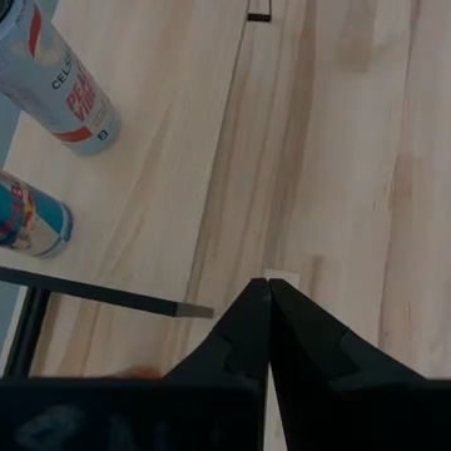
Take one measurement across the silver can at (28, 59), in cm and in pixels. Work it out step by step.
True size ≈ 5.3 cm
Endpoints: (1, 91), (55, 28)
Apparent size = √((55 − 1)² + (91 − 28)²) = 83 px
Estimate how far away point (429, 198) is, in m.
0.471
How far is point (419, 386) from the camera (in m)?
0.036
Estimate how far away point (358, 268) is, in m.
0.462
